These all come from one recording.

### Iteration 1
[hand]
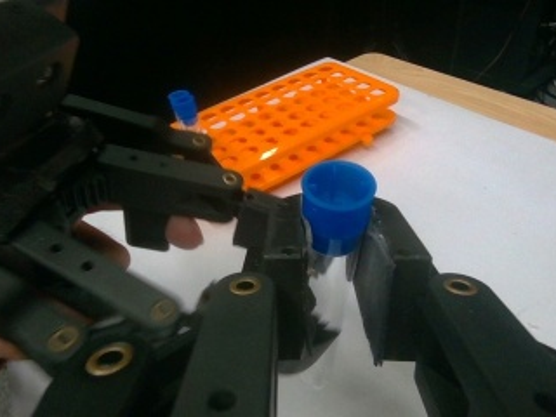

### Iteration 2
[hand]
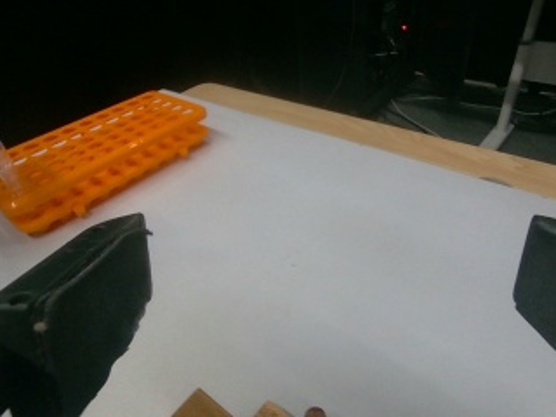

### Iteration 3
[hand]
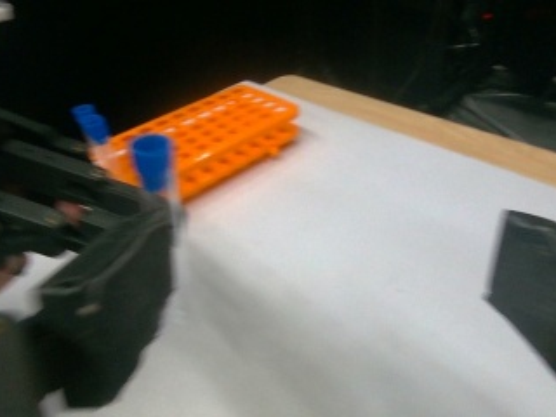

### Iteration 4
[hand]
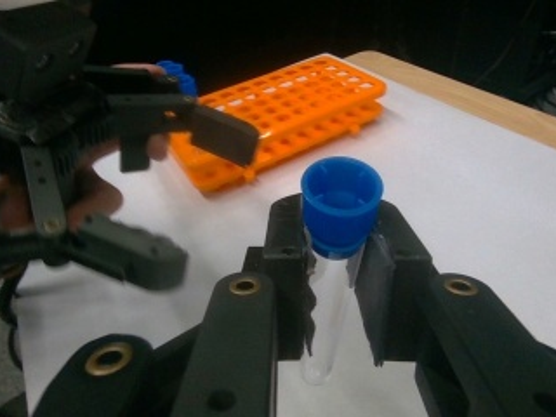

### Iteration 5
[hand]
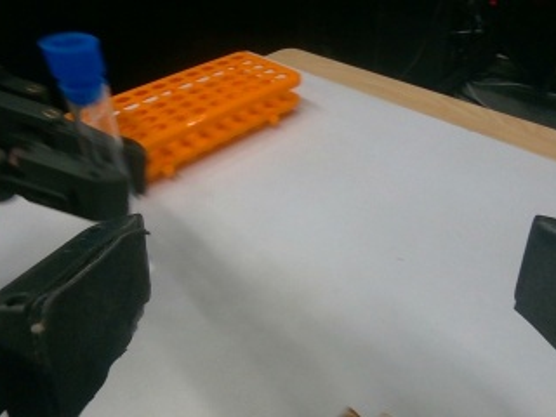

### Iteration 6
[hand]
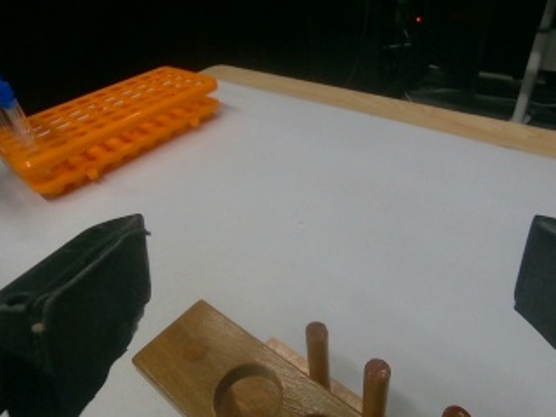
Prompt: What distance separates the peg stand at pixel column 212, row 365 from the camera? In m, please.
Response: 0.14

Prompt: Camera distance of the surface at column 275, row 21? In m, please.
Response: 1.59

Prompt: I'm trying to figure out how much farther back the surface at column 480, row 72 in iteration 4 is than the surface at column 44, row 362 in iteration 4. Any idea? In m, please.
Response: 1.15

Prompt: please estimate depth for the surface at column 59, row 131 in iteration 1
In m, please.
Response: 0.13

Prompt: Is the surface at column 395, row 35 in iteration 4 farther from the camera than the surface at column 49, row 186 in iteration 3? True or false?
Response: true

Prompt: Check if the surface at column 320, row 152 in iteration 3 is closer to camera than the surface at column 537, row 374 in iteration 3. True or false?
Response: false

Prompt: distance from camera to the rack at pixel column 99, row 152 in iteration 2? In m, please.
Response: 0.41

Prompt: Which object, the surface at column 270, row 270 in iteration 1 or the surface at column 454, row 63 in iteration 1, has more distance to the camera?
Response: surface at column 454, row 63 in iteration 1

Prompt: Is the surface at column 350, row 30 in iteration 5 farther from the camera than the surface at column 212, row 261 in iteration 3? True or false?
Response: true

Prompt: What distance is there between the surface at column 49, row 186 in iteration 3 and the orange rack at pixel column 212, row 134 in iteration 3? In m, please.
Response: 0.25

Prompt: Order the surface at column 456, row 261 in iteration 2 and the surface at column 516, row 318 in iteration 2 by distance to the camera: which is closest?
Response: surface at column 516, row 318 in iteration 2

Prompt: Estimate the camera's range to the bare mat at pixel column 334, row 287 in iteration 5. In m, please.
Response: 0.27

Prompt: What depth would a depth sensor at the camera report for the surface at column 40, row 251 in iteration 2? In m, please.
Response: 0.37

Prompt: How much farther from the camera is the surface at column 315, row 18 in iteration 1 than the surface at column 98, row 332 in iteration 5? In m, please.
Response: 1.21

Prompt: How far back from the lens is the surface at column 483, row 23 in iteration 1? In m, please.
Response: 1.30

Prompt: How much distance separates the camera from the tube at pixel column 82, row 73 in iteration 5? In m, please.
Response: 0.12

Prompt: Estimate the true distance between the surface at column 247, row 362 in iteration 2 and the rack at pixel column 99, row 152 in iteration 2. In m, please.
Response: 0.28

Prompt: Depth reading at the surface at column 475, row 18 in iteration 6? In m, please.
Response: 1.49

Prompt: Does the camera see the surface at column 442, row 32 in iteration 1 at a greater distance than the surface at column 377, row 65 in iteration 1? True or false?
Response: true

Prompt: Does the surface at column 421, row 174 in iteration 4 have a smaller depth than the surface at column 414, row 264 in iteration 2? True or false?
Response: false

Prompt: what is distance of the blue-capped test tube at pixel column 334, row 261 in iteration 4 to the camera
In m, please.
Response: 0.08

